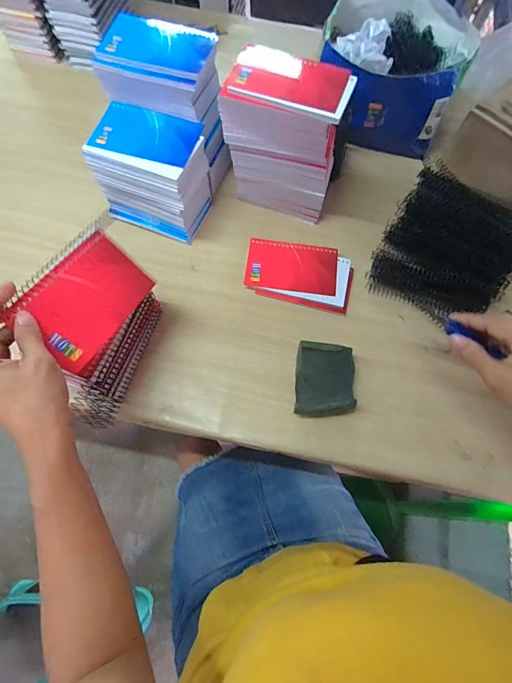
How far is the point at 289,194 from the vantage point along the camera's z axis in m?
0.545

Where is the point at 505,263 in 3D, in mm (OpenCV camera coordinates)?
(346, -109, 488)

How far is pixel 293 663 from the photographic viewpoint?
218 millimetres

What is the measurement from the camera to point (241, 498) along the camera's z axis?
24.55 inches

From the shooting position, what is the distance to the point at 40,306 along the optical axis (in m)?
0.329

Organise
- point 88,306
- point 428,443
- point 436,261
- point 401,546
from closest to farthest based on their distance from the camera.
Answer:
1. point 88,306
2. point 428,443
3. point 436,261
4. point 401,546

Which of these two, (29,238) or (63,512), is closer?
(63,512)

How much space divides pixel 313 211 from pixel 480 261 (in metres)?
0.251

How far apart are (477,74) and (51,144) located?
85.1cm

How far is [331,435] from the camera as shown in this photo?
1.495 feet

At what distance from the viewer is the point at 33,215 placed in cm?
57.8

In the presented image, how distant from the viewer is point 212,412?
0.458m

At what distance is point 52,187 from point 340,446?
2.042ft

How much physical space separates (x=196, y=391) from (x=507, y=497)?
41.9 cm

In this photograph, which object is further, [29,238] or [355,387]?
[29,238]

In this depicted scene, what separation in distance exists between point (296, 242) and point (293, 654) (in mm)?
489

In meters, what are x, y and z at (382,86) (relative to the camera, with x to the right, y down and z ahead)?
(0.192, -0.386, 0.532)

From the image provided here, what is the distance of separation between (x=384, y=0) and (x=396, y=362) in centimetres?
64.5

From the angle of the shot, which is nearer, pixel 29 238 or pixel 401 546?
pixel 29 238

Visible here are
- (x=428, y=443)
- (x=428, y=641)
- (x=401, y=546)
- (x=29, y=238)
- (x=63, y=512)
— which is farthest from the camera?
(x=401, y=546)

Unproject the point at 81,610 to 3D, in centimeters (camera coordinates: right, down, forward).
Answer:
(-14.8, 22.7, 29.7)

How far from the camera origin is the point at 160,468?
131.7 cm

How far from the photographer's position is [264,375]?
0.480 m
